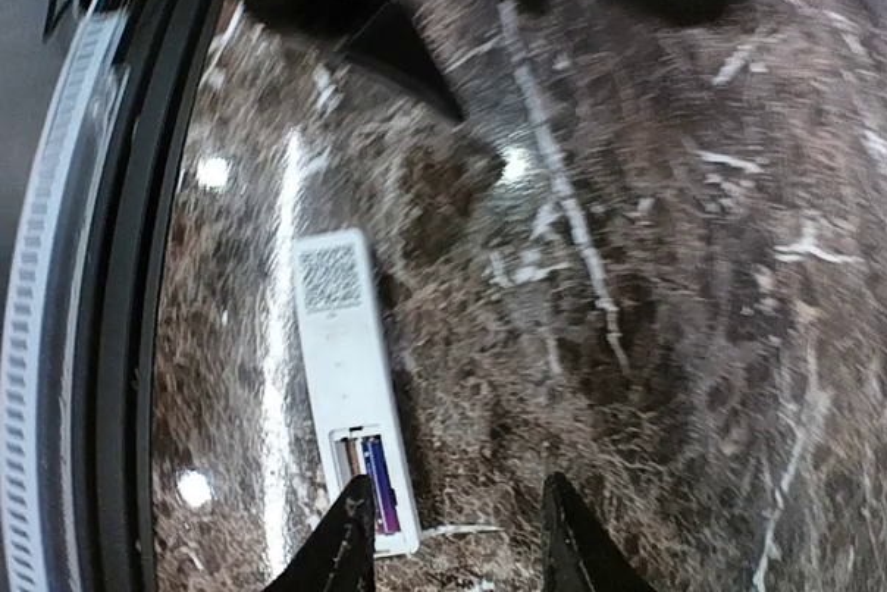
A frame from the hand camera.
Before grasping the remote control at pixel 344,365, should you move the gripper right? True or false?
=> False.
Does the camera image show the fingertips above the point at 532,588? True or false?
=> True.
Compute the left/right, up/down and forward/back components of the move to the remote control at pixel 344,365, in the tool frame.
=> Left: 1.9 inches, then down: 2.0 inches, then forward: 4.1 inches.
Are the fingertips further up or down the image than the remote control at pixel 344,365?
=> Down.
